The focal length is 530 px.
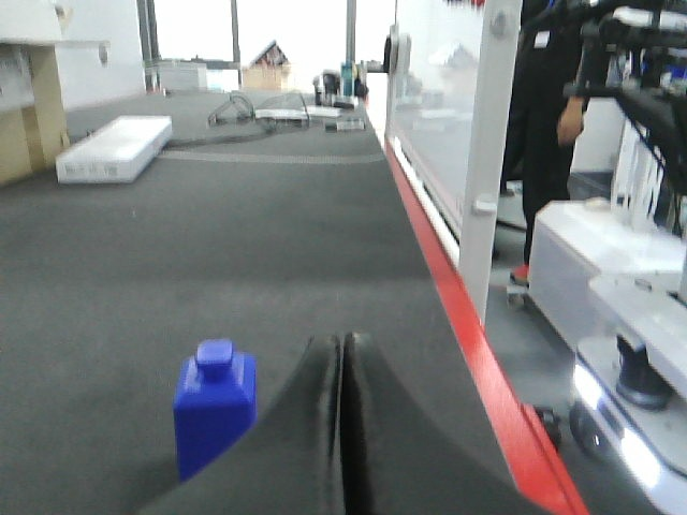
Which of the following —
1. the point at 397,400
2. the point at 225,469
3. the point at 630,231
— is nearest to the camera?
the point at 225,469

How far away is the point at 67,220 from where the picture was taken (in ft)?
2.74

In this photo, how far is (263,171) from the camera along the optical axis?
119.8 centimetres

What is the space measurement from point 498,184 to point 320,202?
0.41 meters

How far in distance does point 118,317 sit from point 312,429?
1.694 feet

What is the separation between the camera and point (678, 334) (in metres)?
1.07

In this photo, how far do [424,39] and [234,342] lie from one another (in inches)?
32.69

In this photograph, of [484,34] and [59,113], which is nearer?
[484,34]

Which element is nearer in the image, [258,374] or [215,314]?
[258,374]

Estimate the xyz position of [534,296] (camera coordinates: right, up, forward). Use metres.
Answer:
(0.798, -0.237, 2.229)

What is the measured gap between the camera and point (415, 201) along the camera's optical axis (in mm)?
986

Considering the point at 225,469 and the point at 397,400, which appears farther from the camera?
the point at 397,400

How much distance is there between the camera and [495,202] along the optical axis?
0.63 meters

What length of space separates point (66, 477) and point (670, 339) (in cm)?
108.8

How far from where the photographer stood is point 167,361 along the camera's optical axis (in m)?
0.47

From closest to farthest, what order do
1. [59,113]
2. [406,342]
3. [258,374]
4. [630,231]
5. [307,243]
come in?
1. [258,374]
2. [406,342]
3. [307,243]
4. [59,113]
5. [630,231]

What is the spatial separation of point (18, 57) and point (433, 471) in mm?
1201

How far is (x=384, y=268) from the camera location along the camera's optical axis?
2.227 feet

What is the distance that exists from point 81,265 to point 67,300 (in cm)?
10.5

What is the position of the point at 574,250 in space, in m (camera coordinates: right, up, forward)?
(0.800, -0.037, 1.845)

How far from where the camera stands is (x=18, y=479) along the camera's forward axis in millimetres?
338

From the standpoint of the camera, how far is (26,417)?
1.291 ft

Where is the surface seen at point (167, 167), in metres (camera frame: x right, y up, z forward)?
(-0.395, 0.163, 1.208)
